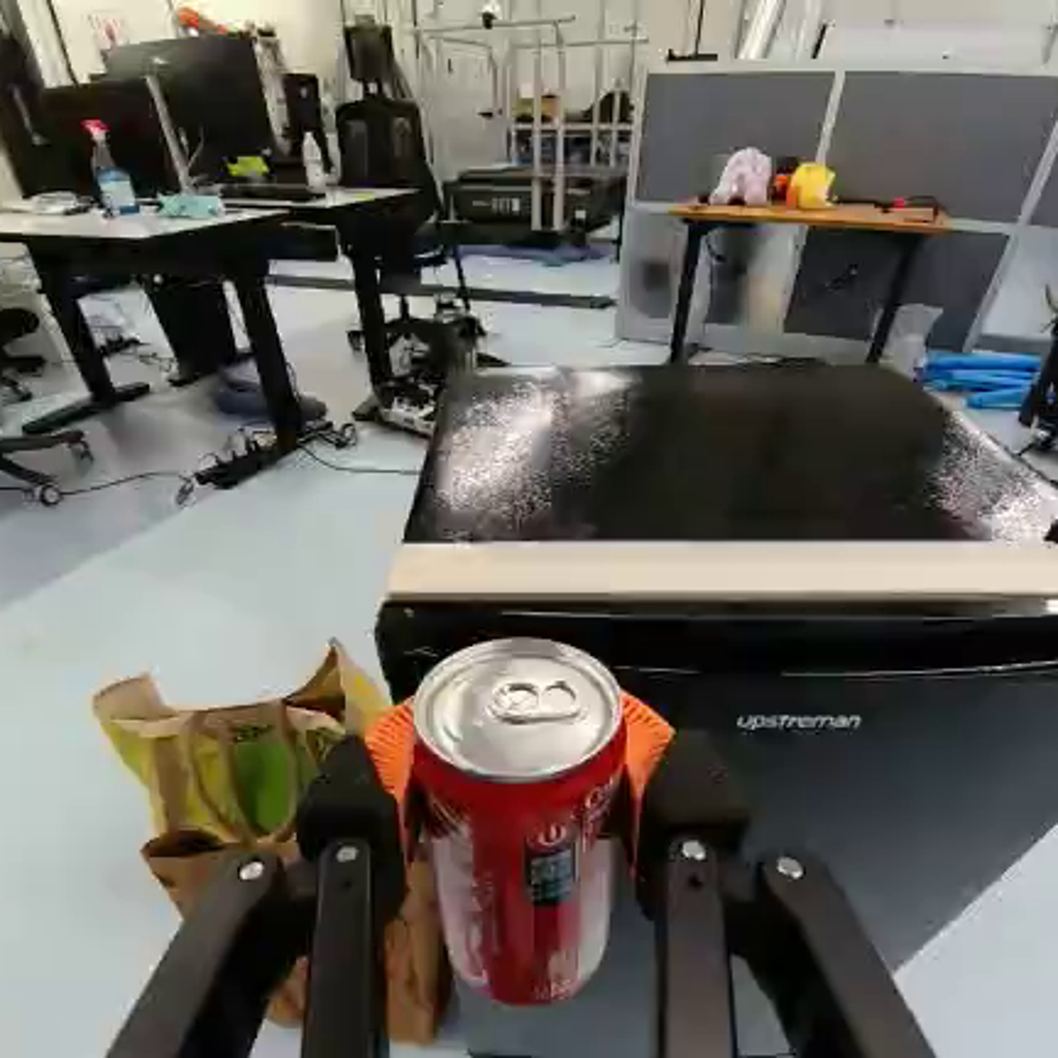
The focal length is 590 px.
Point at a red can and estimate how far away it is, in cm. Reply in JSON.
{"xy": [517, 770], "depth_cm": 13.9}
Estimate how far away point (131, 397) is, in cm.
280.1
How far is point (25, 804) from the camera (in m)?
1.13
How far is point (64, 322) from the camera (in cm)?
238.3
